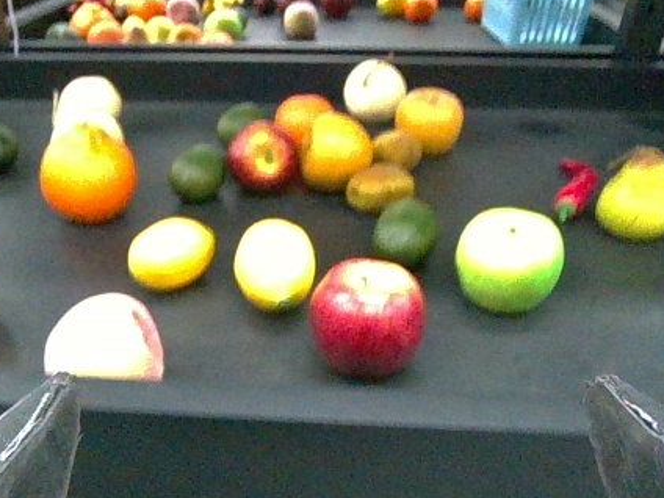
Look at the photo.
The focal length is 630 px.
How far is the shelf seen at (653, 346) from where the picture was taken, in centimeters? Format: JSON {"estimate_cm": 51.0}
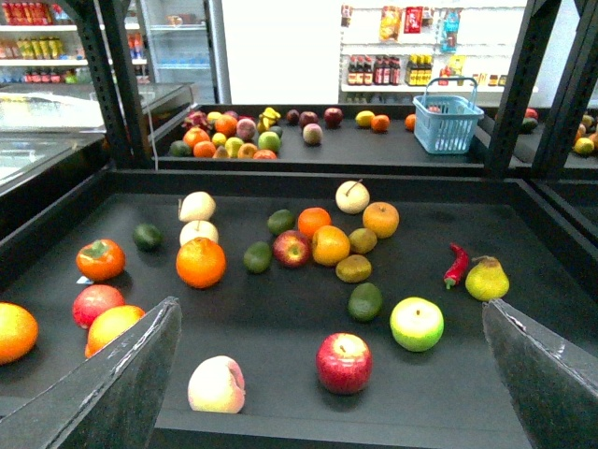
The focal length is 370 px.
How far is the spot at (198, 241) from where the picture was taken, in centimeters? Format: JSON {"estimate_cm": 72.6}
